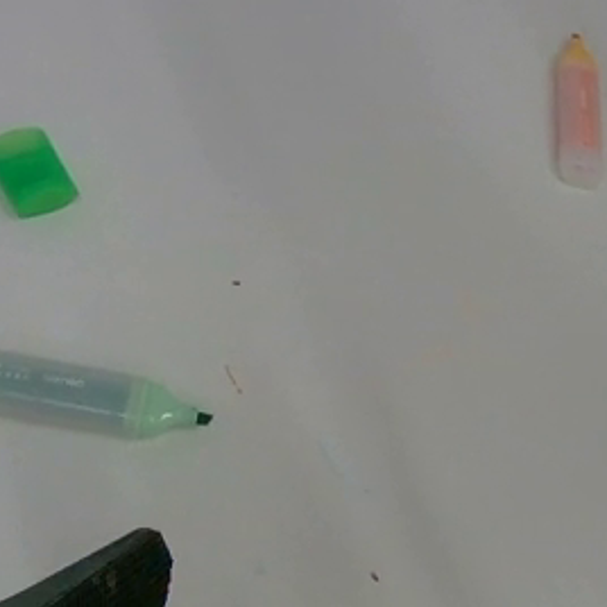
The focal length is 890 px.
> I'm about to grab the green cap at [21, 157]. How wide is it?
1.0 in
> What would the green cap at [21, 157] measure tip to tip?
a) 0.2 in
b) 0.3 in
c) 1.5 in
d) 0.7 in
c) 1.5 in
